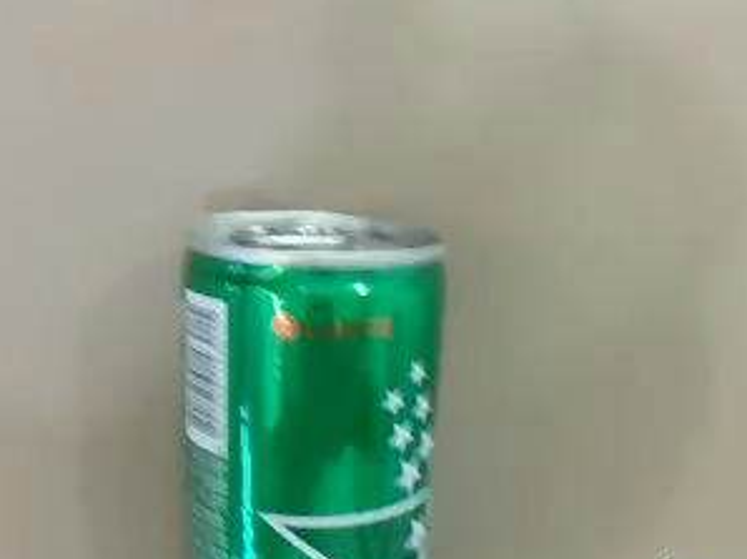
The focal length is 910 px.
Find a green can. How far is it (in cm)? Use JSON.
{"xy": [312, 304], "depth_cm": 15.2}
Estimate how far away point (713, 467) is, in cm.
22.9
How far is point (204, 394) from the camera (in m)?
0.167
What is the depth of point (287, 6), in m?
0.182
